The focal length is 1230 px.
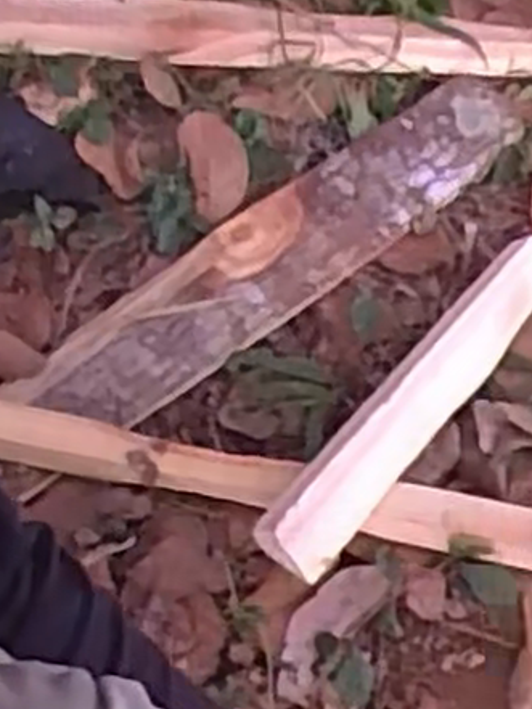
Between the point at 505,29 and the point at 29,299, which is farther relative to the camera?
the point at 505,29

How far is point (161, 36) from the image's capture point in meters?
1.025

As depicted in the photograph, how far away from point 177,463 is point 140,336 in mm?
118

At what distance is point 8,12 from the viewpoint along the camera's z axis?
101.3cm

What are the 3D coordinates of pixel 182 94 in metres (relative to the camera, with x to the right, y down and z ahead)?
(-0.070, -0.217, 1.020)

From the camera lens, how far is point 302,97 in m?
1.034

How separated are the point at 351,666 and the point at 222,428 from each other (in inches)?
7.53

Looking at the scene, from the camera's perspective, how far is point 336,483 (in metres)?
0.819

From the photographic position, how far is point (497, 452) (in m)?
0.891

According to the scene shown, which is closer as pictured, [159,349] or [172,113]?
[159,349]

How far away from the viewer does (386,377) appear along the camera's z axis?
890 millimetres

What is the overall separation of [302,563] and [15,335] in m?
0.282

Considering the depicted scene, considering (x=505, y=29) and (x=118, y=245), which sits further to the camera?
(x=505, y=29)

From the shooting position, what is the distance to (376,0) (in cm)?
107.6

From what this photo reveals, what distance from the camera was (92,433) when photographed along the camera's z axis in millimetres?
847

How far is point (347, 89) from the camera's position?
3.437 ft

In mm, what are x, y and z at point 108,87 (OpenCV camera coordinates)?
(-130, -220, 1007)

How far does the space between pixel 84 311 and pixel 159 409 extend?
0.100 meters

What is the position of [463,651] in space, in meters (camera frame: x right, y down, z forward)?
(0.133, 0.200, 0.834)

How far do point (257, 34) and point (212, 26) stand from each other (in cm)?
3.9

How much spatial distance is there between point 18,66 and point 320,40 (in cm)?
25.4
